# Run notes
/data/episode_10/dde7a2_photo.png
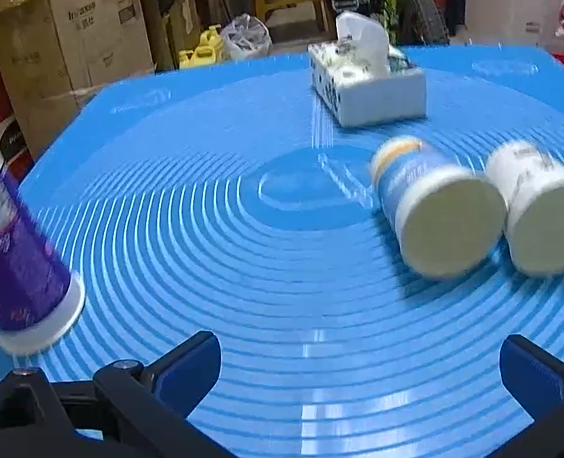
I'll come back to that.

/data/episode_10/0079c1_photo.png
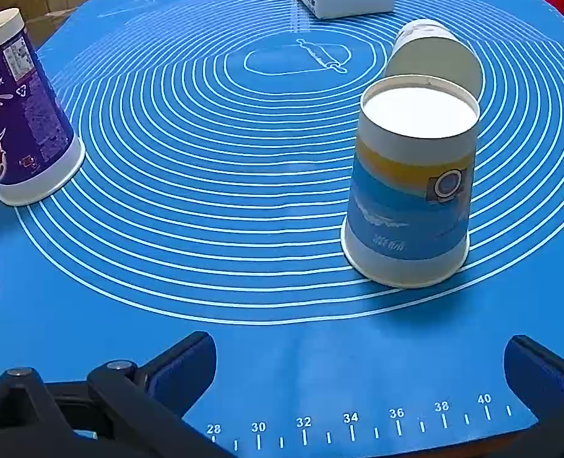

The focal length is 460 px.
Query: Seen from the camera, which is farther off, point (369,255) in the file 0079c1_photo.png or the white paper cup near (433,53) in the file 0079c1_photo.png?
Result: That's the white paper cup near (433,53) in the file 0079c1_photo.png.
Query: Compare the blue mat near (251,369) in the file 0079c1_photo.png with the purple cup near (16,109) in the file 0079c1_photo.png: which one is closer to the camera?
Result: The blue mat is closer.
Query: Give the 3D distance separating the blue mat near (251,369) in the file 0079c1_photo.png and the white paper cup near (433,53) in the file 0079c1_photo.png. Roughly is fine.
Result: Somewhere around 23 centimeters.
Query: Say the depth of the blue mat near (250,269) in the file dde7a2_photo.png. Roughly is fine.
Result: Its depth is about 31 centimeters.
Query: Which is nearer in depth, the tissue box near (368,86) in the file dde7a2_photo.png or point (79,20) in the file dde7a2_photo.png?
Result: Looks like the tissue box near (368,86) in the file dde7a2_photo.png.
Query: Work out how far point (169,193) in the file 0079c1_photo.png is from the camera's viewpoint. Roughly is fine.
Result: Approximately 29 centimeters.
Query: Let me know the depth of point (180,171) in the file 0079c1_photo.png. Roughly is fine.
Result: The depth is 30 centimeters.
